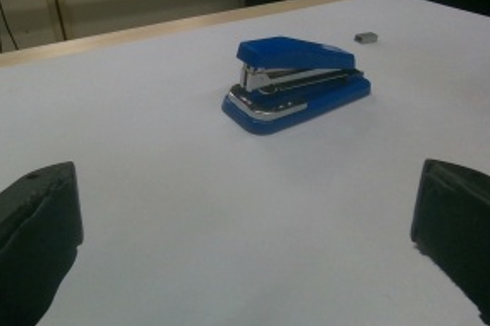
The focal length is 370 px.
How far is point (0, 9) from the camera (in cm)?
123.6
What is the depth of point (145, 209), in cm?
21.6
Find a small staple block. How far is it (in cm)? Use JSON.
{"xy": [366, 37], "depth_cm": 42.3}
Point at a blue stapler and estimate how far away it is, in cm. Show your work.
Pixel: (302, 79)
Edge pixels: (223, 100), (348, 54)
Size in the image = sqrt((348 - 223)^2 + (100 - 54)^2) = 133 px
Physical size ≈ 11.2 cm
Depth = focal length * physical size / size in the image = 370 * 11.2 / 133 = 31.2 cm
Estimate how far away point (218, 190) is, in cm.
22.9
